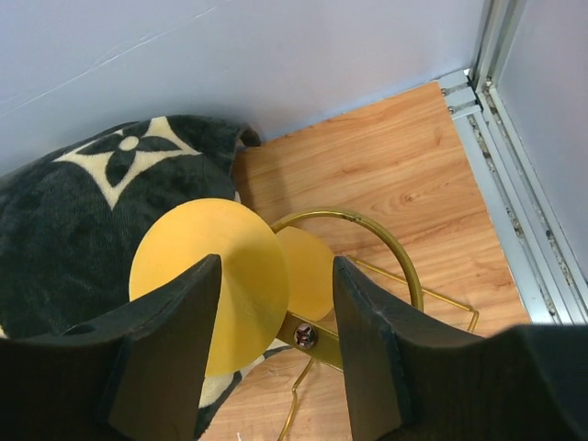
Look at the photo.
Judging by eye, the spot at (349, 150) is 51.1 cm from the camera.
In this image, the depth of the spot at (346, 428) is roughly 42.8 cm.
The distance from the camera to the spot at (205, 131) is 42.7 cm.
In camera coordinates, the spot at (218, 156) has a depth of 44.1 cm.
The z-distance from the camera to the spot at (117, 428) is 6.5 cm.
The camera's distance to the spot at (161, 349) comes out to 7.9 cm.
